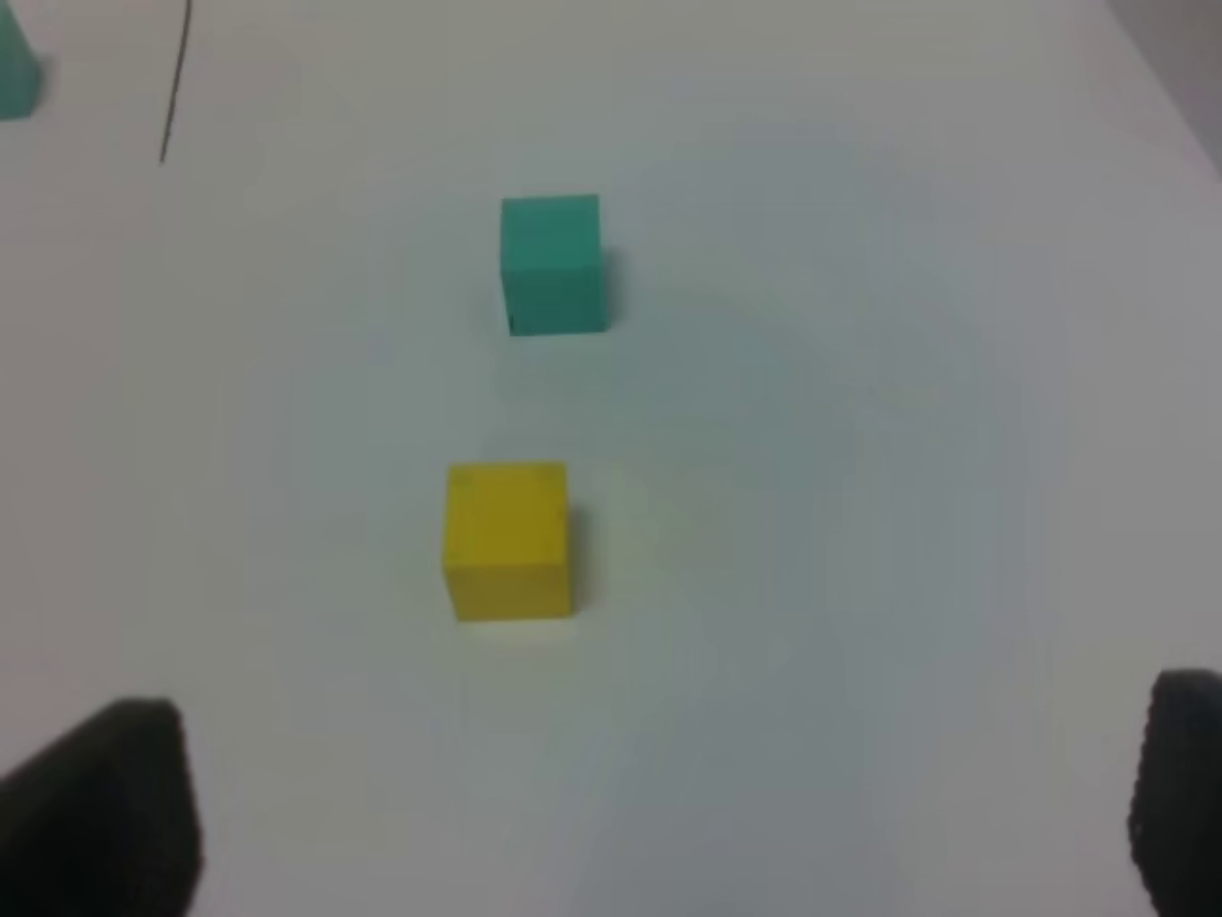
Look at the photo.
Comparing how far the yellow cube @ <506, 511> and the teal cube @ <548, 234> are from the camera, the farther is the teal cube.
To grasp the yellow cube @ <506, 511>, the gripper must open about 3.9 cm.
The straight-line distance between the yellow cube @ <506, 511> and the teal cube @ <548, 234> is 12.4 cm.
Measured across, the teal cube @ <548, 234> comes to 3.7 cm.
The estimated length of the teal cube @ <548, 234> is 5.3 cm.
